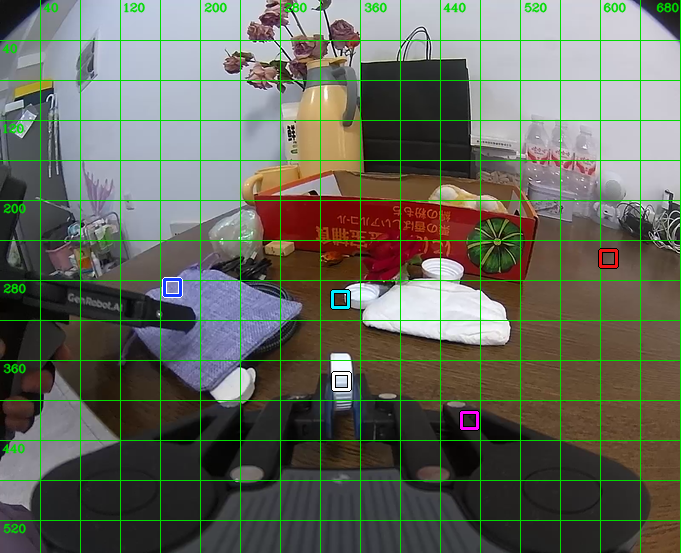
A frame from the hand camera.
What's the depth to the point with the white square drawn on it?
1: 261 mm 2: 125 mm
2
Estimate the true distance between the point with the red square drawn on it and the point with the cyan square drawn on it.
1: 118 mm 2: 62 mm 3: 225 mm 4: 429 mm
4
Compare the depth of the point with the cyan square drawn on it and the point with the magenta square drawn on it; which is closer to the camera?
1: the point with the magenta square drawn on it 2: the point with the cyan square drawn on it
1
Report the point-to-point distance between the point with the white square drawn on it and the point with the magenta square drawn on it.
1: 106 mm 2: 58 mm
2
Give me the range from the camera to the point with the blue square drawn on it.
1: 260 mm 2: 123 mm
1
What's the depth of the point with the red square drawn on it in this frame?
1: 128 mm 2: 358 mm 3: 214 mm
2
